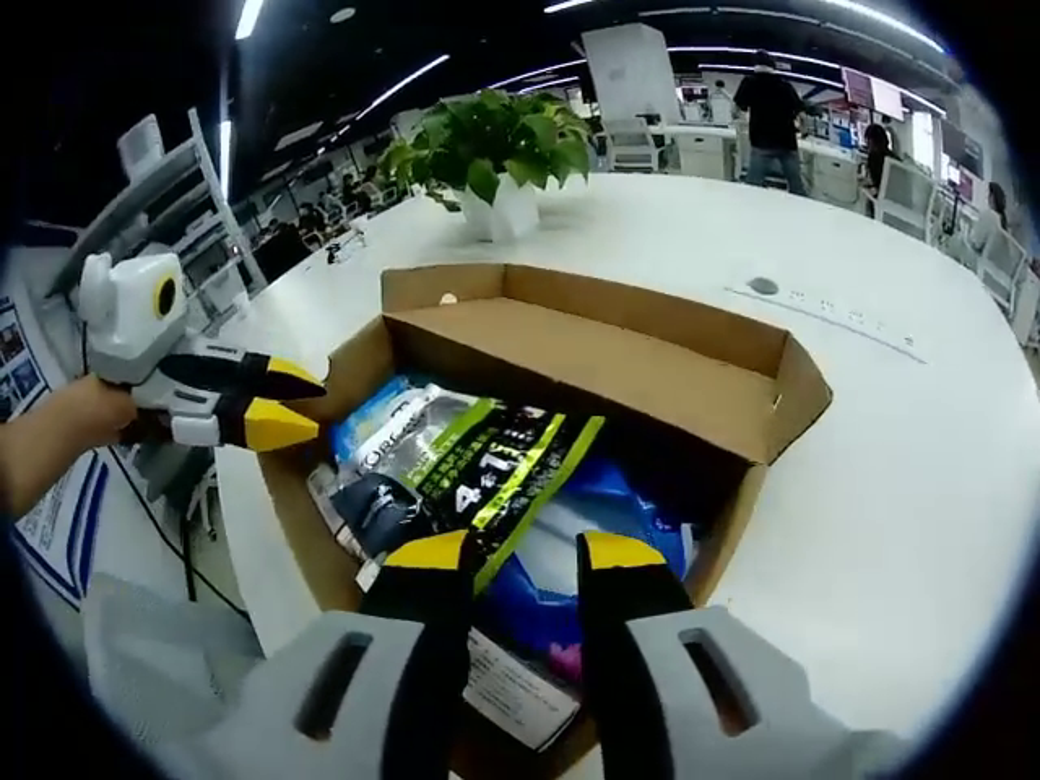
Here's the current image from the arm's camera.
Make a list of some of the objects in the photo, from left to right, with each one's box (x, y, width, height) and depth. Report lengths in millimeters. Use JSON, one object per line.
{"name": "open cardboard box", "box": [260, 265, 572, 513], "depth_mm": 158}
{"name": "white office chair", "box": [323, 198, 21, 26], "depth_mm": 5139}
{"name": "blue plastic package", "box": [332, 375, 81, 90], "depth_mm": 261}
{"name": "green potted plant", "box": [380, 89, 210, 151], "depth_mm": 448}
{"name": "blue plastic package", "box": [479, 457, 217, 225], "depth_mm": 121}
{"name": "white office chair", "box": [603, 119, 60, 53], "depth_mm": 2466}
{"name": "white cabinet", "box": [674, 133, 54, 47], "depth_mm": 2064}

